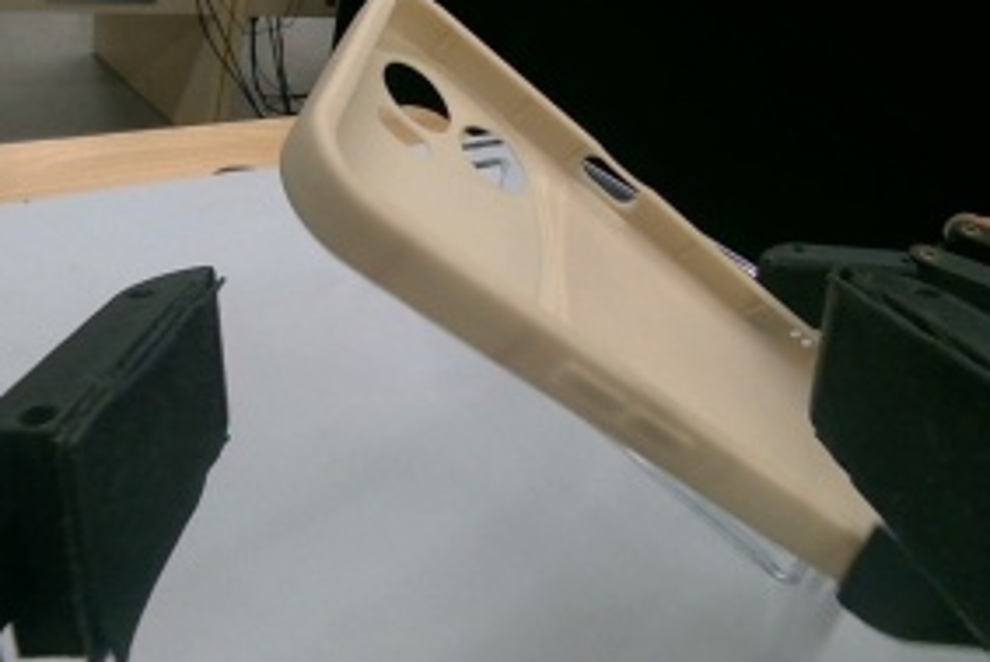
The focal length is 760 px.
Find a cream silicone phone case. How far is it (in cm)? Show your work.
Location: (449, 183)
Endpoints: (323, 77), (866, 530)
Apparent size = √((866 − 323)² + (530 − 77)²) = 707 px
Physical size ≈ 12.7 cm
Depth = focal length × physical size ÷ apparent size = 760 × 12.7 ÷ 707 = 13.7 cm
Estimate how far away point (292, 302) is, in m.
0.382
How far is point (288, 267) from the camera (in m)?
0.406
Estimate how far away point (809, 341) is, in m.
0.210
